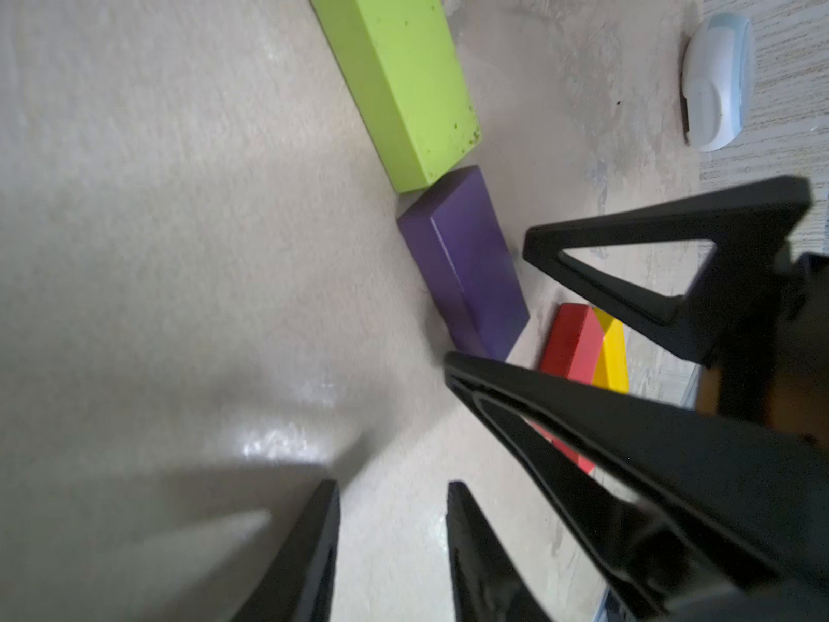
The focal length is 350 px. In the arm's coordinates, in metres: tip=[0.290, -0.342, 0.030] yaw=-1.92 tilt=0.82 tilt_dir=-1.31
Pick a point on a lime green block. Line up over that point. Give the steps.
Lime green block: pixel (390, 37)
Spot straight below the gripper: (369, 478)
Gap right in the image: about -0.007 m (measured in the arm's xy plane; from this camera angle, the point appears right of the landing spot)
Gap up in the image: about 0.110 m
Image right, in the arm's axes = (cos(yaw), sin(yaw)) = (cos(-1.92), sin(-1.92)) = (-0.342, -0.940)
Image up, in the arm's axes = (-sin(yaw), cos(yaw)) = (0.940, -0.342)
Move = gap right * image right + gap up * image up = -0.007 * (-0.342, -0.940) + 0.110 * (0.940, -0.342) = (0.106, -0.031) m
New position = tip + move = (0.290, -0.342) + (0.106, -0.031) = (0.396, -0.373) m
Distance to move = sqrt(0.106^2 + (-0.031)^2) = 0.110 m
Lined up to begin with (within 0.02 m)? 0.110 >= 0.02, so no
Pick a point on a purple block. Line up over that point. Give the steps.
Purple block: pixel (449, 227)
Spot straight below the gripper: (369, 478)
Gap right in the image: about 0.018 m
Gap up in the image: about 0.070 m
Image right, in the arm's axes = (cos(yaw), sin(yaw)) = (cos(-1.92), sin(-1.92)) = (-0.342, -0.940)
Image up, in the arm's axes = (-sin(yaw), cos(yaw)) = (0.940, -0.342)
Move = gap right * image right + gap up * image up = 0.018 * (-0.342, -0.940) + 0.070 * (0.940, -0.342) = (0.060, -0.041) m
New position = tip + move = (0.290, -0.342) + (0.060, -0.041) = (0.350, -0.383) m
Distance to move = sqrt(0.060^2 + (-0.041)^2) = 0.073 m
Lined up to begin with (within 0.02 m)? 0.073 >= 0.02, so no
